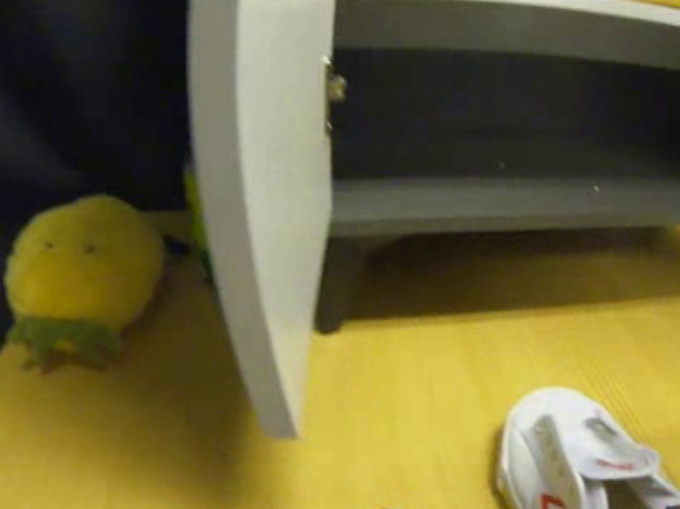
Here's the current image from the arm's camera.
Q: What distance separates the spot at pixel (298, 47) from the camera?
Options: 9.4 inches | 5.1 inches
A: 9.4 inches
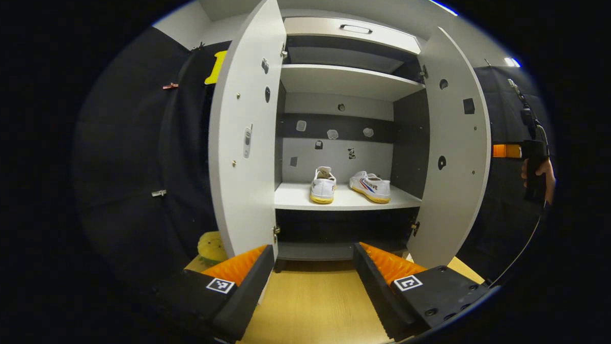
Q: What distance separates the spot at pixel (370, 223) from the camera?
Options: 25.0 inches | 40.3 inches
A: 25.0 inches
